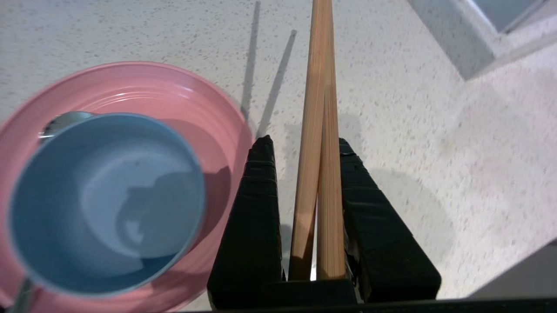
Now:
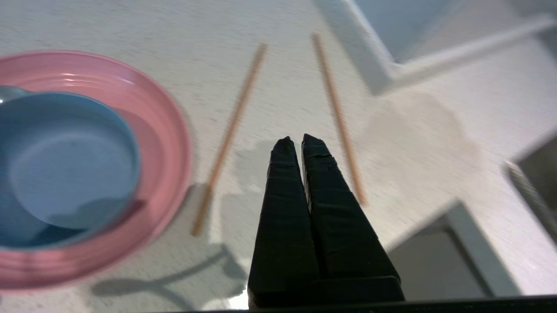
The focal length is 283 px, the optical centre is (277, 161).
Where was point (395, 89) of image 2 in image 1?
[496, 67]
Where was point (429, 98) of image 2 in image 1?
[545, 73]
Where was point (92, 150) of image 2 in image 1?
[151, 167]
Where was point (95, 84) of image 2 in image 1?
[150, 96]
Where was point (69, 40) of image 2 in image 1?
[125, 50]
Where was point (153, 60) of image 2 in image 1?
[206, 62]
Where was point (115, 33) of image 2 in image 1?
[167, 37]
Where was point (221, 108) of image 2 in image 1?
[281, 109]
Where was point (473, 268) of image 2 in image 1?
out of view
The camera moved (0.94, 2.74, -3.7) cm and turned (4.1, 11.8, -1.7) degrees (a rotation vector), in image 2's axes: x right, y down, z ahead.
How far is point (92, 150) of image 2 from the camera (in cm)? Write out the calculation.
In image 1: (151, 167)
Lens distortion: small
Corrected for the turn = (151, 167) rotated by (-4.1, -11.8, 1.7) degrees = (72, 184)
Disparity in y = 184 − 150 = 34 px
Pixels from centre = 184 − 161 = 23 px
Depth = (focal length × move down − pixels from centre × move ahead) / disparity = (283 × 2.74 − 23 × (-3.7)) / 34 = (775.42 − (-85.1)) / 34 = 860.52 / 34 = 25.3 cm
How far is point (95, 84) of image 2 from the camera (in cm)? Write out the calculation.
In image 1: (150, 96)
Lens distortion: small
Corrected for the turn = (150, 96) rotated by (-4.1, -11.8, 1.7) degrees = (76, 105)
Disparity in y = 105 − 84 = 21 px
Pixels from centre = 105 − 161 = -56 px
Depth = (focal length × move down − pixels from centre × move ahead) / disparity = (283 × 2.74 − (-56) × (-3.7)) / 21 = (775.42 − 207.2) / 21 = 568.22 / 21 = 27.1 cm
